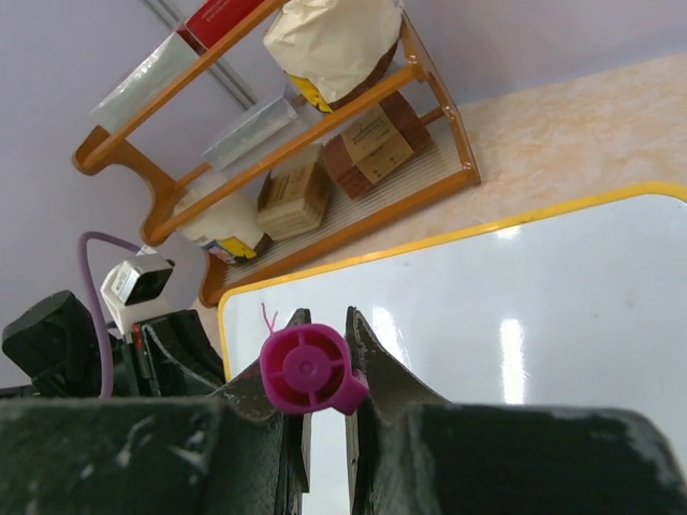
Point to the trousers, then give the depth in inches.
I can't see the trousers here.
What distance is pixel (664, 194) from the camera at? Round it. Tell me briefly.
Maybe 7 in.
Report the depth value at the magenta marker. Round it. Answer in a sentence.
It's about 3 in away.
